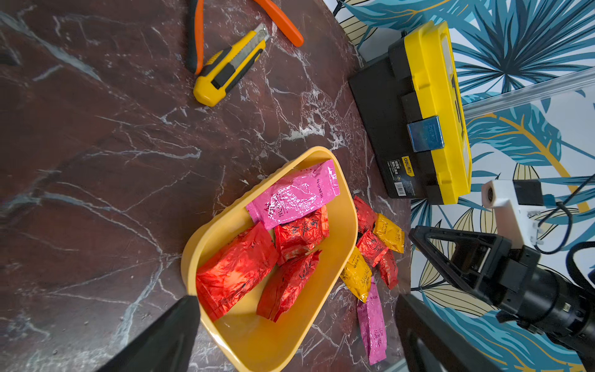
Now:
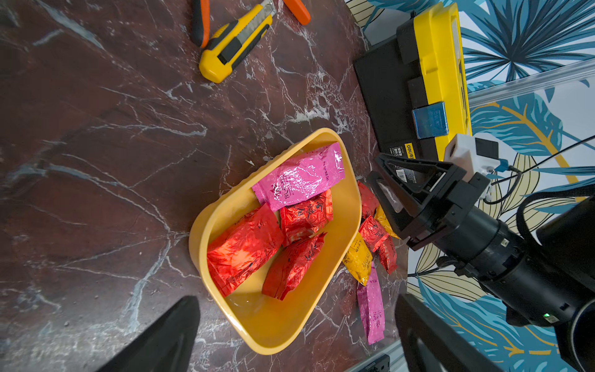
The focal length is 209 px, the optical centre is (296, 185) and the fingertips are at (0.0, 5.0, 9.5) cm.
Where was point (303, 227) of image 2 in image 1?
[298, 244]
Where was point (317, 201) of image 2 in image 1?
[312, 218]
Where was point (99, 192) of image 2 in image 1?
[93, 217]
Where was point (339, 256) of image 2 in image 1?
[335, 274]
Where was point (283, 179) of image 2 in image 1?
[277, 198]
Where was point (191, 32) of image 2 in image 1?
[186, 60]
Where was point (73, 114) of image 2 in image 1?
[69, 144]
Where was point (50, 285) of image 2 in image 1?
[39, 312]
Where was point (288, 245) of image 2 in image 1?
[283, 263]
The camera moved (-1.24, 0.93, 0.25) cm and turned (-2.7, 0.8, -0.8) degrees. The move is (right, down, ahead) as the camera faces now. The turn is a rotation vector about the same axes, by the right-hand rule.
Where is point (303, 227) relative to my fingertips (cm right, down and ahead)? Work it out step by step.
In image 1: (298, 244)
Lens distortion: small
Without the rotation = (298, 244) rotated by (2.7, -0.8, 0.8) degrees = (294, 233)
Parallax in x = 294 - 303 = -9 px, too small to triangulate
Estimated depth: about 30.3 cm
Right of the camera: about 0.9 cm
Down from the camera: about 5.7 cm
Offset = (right, down, depth) - fingertips = (0.9, 5.7, 30.3) - (0.0, 5.0, 9.5) = (0.9, 0.7, 20.8) cm
Would the fingertips close on that exact spot? no
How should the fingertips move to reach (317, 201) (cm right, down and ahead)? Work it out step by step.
In image 1: (312, 218)
Lens distortion: small
Without the rotation = (312, 218) rotated by (2.7, -0.8, 0.8) degrees = (309, 208)
Parallax in x = 309 - 317 = -8 px, too small to triangulate
Estimated depth: about 30.8 cm
Right of the camera = (x - centre x) * depth / focal length = (317 - 296) * 30.8 / 209 = 3.1 cm
Down from the camera = (y - centre y) * depth / focal length = (201 - 185) * 30.8 / 209 = 2.4 cm
Offset = (right, down, depth) - fingertips = (3.1, 2.4, 30.8) - (0.0, 5.0, 9.5) = (3.1, -2.6, 21.3) cm
Would the fingertips close on that exact spot? no
